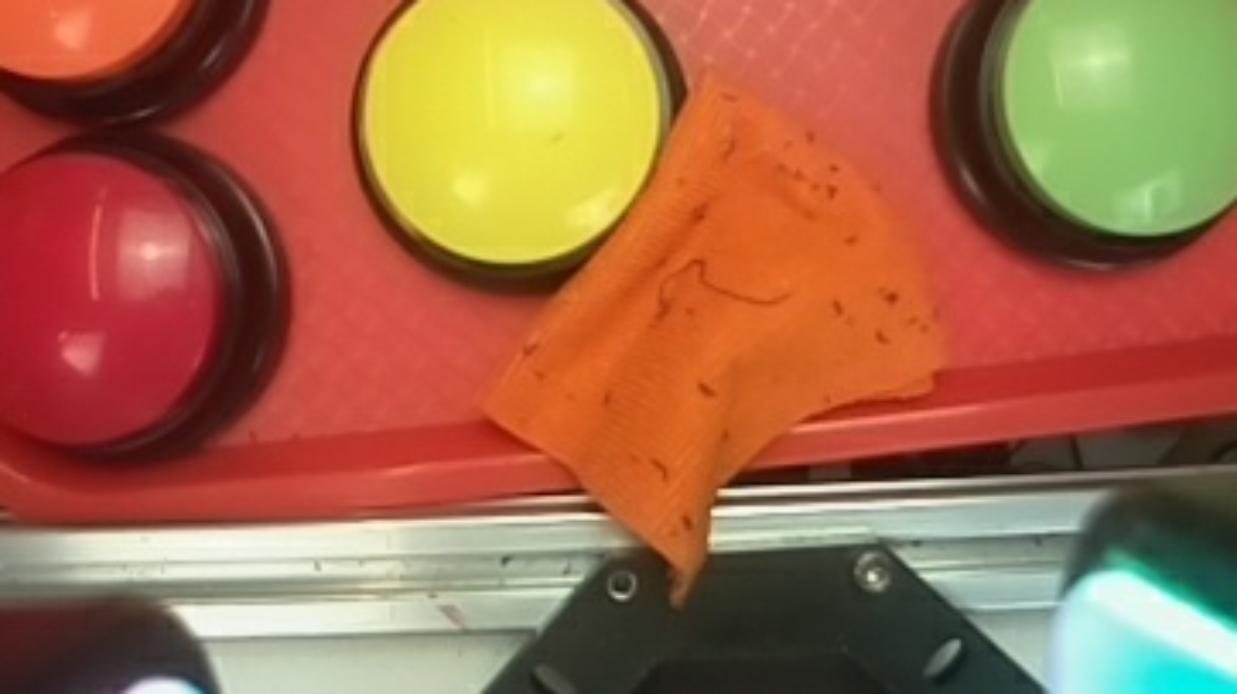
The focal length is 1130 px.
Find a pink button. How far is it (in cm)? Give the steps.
Location: (87, 271)
Edges: (57, 441), (113, 159)
Span in the image = √((113 - 57)² + (441 - 159)²) = 288 px
Real span ≈ 7.0 cm
Depth = focal length · real span / span in the image = 1130 · 7.0 / 288 = 27.5 cm
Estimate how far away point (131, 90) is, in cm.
28.2
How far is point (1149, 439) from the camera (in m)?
0.298
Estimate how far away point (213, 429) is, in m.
0.290
